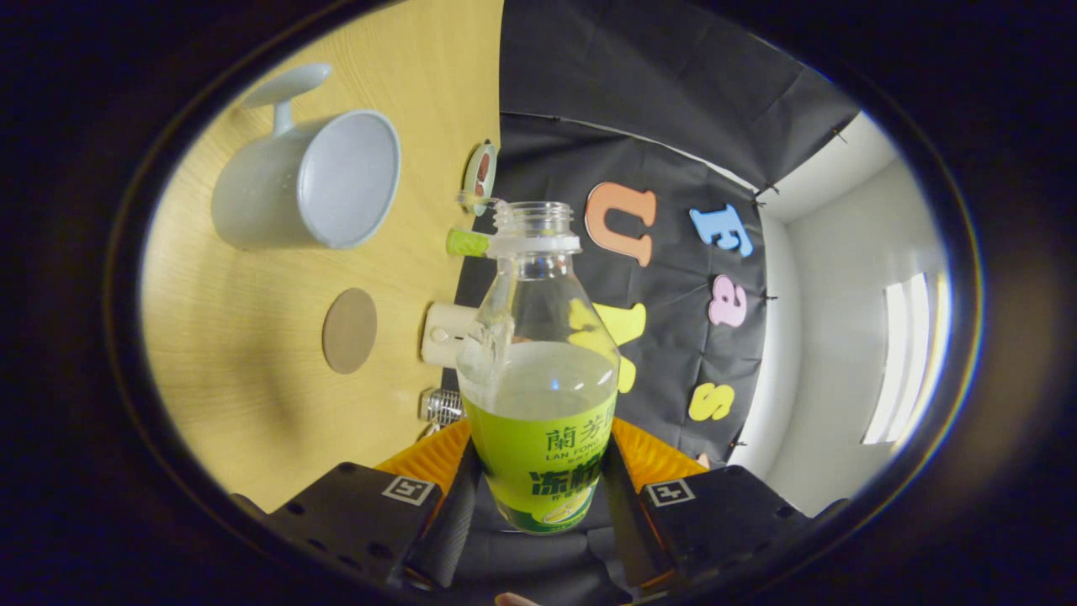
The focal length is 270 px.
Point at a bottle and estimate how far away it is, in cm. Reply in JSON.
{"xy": [540, 358], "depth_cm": 8.5}
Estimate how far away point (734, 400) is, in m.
0.955
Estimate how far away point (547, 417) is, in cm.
8.1
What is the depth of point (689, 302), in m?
0.923
